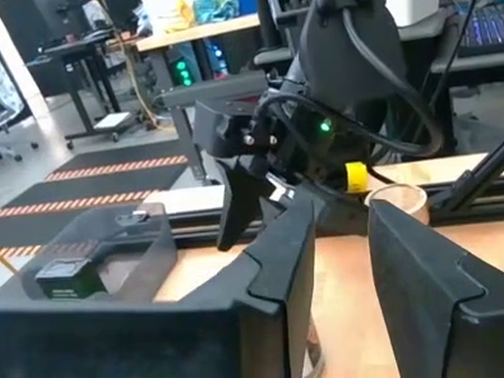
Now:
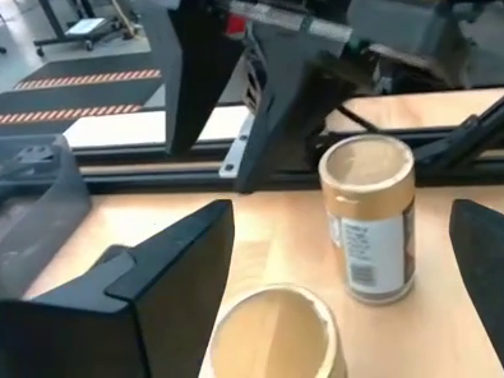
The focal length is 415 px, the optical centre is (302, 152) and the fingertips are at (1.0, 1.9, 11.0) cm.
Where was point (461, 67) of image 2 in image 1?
[459, 137]
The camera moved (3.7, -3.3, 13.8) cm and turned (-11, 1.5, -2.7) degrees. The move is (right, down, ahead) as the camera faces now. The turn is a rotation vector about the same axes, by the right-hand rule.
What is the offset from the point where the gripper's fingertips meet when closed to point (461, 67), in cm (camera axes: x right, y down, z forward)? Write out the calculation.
Match in image 1: (459, 137)
Lens distortion: too large to triangulate
Depth by eye ≈ 16.2 cm
Right of the camera = (x - centre x) × depth / focal length = (461 - 302) × 16.2 / 415 = 6.2 cm
Down from the camera = (y - centre y) × depth / focal length = (67 - 152) × 16.2 / 415 = -3.3 cm
From the fingertips = (right, down, depth) - fingertips = (6.2, -3.3, 16.2) - (1.0, 1.9, 11.0) = (5.2, -5.2, 5.2) cm
If I closed now, would that point be between the fingertips? no
